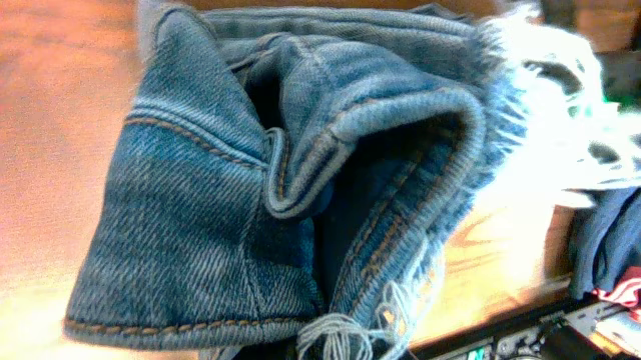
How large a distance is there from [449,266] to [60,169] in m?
0.410

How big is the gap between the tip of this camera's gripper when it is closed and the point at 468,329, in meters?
0.474

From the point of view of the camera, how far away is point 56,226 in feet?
0.830

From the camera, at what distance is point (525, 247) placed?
1.454ft

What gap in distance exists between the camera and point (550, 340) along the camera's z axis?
1.532 feet

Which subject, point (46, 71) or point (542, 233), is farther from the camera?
point (542, 233)

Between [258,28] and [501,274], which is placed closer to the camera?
[258,28]

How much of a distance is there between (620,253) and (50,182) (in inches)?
26.83

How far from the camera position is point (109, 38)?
0.716ft

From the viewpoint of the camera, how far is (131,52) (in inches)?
8.83

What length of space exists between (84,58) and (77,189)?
98mm

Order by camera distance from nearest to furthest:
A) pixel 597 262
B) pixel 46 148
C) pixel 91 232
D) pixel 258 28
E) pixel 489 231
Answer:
pixel 258 28, pixel 46 148, pixel 91 232, pixel 489 231, pixel 597 262

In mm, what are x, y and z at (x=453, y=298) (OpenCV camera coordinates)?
(177, 160, 437)

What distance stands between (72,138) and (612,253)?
0.658 m

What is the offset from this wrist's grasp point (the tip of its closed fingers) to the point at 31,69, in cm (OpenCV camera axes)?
(-19.1, -10.7, 11.7)

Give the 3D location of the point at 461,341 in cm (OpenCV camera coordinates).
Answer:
(19.8, 23.1, 46.0)

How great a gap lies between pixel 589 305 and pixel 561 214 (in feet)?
0.575

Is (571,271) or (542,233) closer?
(542,233)

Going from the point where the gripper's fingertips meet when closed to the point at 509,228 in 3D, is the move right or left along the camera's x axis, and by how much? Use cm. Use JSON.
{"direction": "right", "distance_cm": 24.2}

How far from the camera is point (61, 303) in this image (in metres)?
0.277

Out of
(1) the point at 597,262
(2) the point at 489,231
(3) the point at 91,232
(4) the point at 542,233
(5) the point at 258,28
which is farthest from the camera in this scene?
(1) the point at 597,262

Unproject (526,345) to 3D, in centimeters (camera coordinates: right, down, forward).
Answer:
(30.3, 24.6, 47.8)

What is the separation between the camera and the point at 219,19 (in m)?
0.205

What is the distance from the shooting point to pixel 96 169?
0.246 metres

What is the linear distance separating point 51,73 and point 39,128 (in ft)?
0.132

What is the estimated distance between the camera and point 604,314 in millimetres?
503

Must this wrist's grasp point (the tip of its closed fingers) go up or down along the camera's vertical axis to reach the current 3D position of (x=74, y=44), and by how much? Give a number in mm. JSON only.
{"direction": "up", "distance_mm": 124}
